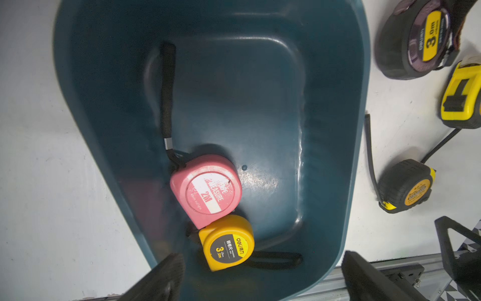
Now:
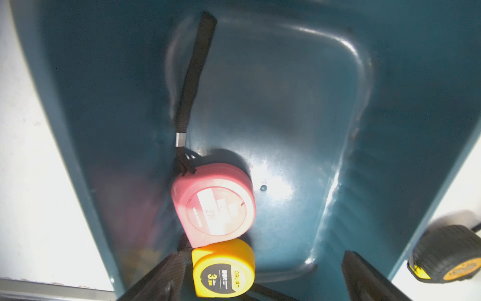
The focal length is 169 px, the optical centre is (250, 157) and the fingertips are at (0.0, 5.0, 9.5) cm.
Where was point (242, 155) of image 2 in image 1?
[221, 145]
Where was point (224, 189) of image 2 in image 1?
[212, 173]
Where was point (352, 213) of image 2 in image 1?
[318, 170]
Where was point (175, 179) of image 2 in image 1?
[172, 175]
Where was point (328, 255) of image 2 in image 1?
[310, 210]
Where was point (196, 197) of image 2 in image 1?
[192, 185]
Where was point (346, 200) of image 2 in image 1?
[311, 160]
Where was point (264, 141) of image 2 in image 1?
[235, 129]
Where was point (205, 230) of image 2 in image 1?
[205, 211]
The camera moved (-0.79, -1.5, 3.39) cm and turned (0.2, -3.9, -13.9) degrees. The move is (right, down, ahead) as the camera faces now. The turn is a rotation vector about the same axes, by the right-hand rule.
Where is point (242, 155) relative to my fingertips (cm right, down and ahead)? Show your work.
Same point in image 1: (221, 145)
Lens distortion: small
Corrected for the turn = (221, 145) rotated by (-0.2, 3.9, 13.9) degrees = (236, 141)
Parallax in y = 141 - 155 = -14 px
Pixels from centre = 141 - 157 = -16 px
Depth = (focal length * move down - pixels from centre * move ahead) / parallax = (169 * (-1.5) - (-16) * 3.39) / (-14) = (-253.5 - (-54.24)) / (-14) = -199.26 / (-14) = 14.2 cm
Right of the camera = (x - centre x) * depth / focal length = (242 - 250) * 14.2 / 169 = -0.7 cm
Down from the camera = (y - centre y) * depth / focal length = (155 - 157) * 14.2 / 169 = -0.2 cm
From the fingertips = (right, down, depth) - fingertips = (-0.7, -0.2, 14.2) - (0.0, 5.0, 9.5) = (-0.7, -5.2, 4.7) cm
Would closing now pinch that exact spot? no
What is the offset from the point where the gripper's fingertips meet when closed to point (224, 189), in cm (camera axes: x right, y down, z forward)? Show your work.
Same point in image 1: (212, 173)
Lens distortion: small, but non-square pixels can throw off triangulation
Depth: about 13.4 cm
Right of the camera: about -2.1 cm
Down from the camera: about 2.3 cm
From the fingertips = (right, down, depth) - fingertips = (-2.1, 2.3, 13.4) - (0.0, 5.0, 9.5) = (-2.1, -2.7, 3.9) cm
Would closing now pinch that exact spot? no
